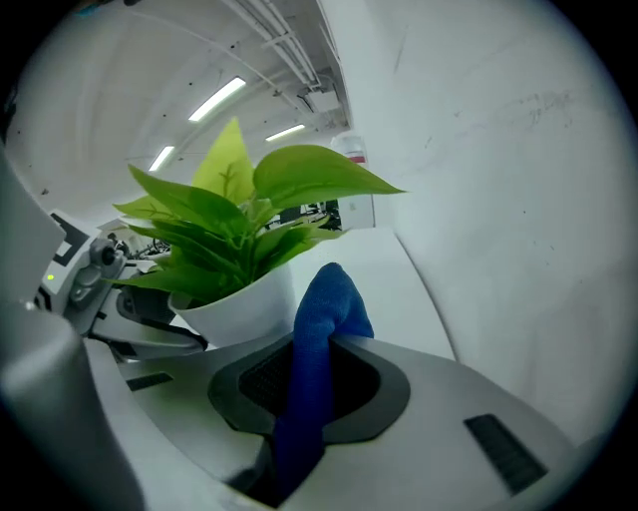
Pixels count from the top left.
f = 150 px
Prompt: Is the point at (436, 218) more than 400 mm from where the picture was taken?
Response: No

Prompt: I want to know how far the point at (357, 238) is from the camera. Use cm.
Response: 40.2 cm

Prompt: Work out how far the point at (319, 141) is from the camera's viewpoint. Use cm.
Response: 425.0 cm

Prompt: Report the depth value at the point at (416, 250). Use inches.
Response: 9.6 in

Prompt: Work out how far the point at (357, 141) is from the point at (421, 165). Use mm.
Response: 1179 mm

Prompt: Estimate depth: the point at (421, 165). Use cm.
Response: 16.7 cm

